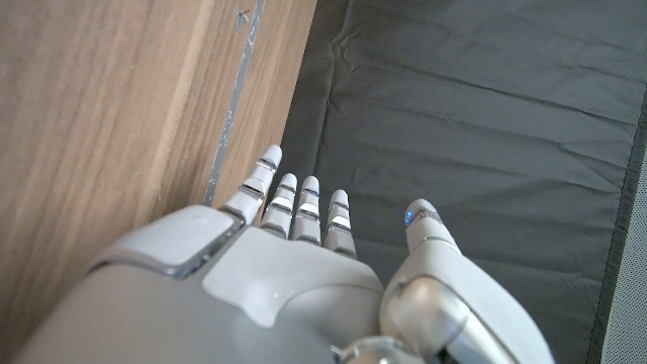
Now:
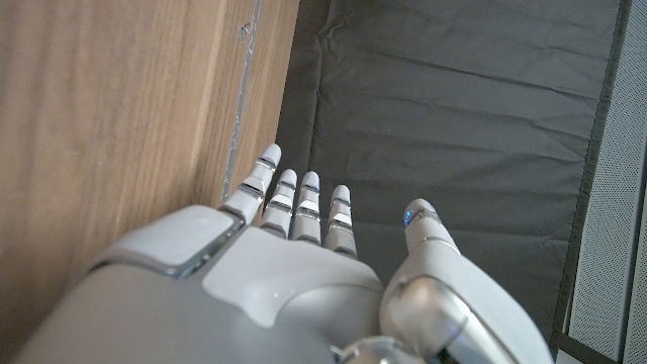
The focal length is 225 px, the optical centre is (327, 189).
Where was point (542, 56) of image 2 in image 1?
[572, 75]
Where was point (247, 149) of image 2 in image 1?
[242, 149]
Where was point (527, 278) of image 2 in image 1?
[552, 320]
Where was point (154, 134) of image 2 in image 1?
[94, 107]
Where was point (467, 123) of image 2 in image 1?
[487, 142]
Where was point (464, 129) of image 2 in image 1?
[483, 148]
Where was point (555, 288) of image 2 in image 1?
[586, 335]
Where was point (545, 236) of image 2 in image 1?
[574, 273]
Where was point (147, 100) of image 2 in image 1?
[82, 60]
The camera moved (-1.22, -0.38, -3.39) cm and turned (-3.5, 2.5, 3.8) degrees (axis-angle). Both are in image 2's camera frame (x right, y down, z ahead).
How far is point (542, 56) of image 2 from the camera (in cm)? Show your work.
In image 1: (572, 75)
Lens distortion: small, but non-square pixels can throw off triangulation
Depth ≈ 57.9 cm
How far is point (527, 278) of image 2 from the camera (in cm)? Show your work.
In image 1: (552, 320)
Lens distortion: small, but non-square pixels can throw off triangulation
Depth ≈ 61.1 cm
